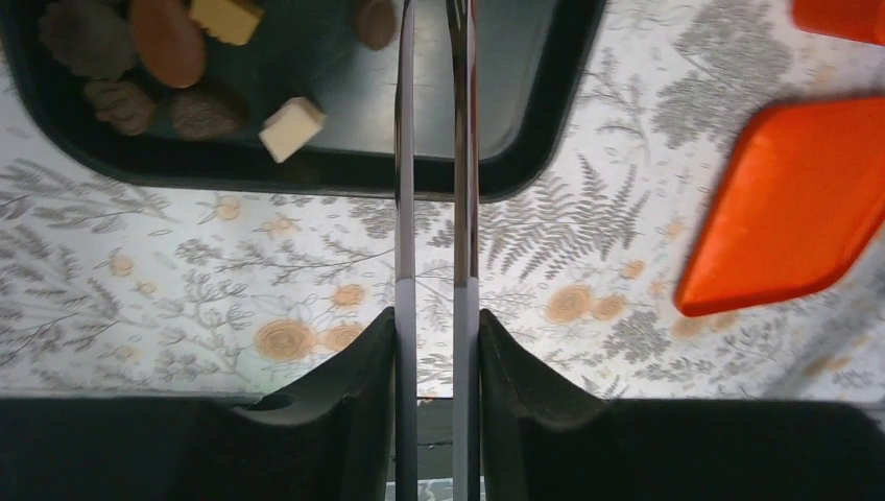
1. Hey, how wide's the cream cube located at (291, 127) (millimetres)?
I'd say 19 millimetres.
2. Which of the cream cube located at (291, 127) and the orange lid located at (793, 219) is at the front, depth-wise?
Pretty sure it's the cream cube.
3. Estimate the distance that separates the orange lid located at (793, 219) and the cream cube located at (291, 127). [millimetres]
391 millimetres or so.
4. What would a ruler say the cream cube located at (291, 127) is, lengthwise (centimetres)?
It comes to about 3 centimetres.
